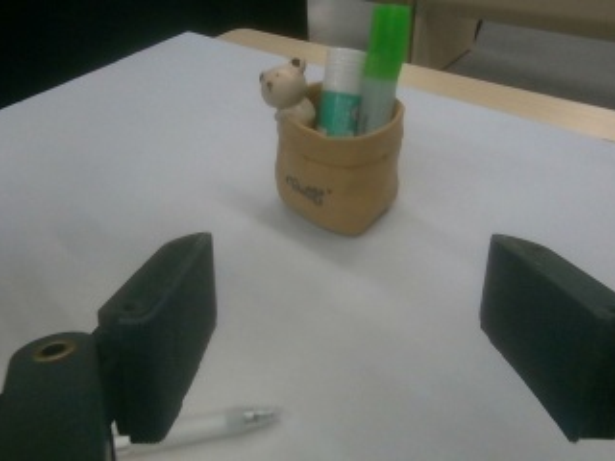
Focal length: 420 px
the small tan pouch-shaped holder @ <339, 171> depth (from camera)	24.7 cm
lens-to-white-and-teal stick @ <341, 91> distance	25.5 cm
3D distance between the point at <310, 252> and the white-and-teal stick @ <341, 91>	10.3 cm
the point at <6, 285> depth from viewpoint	27.4 cm
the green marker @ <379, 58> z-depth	24.0 cm
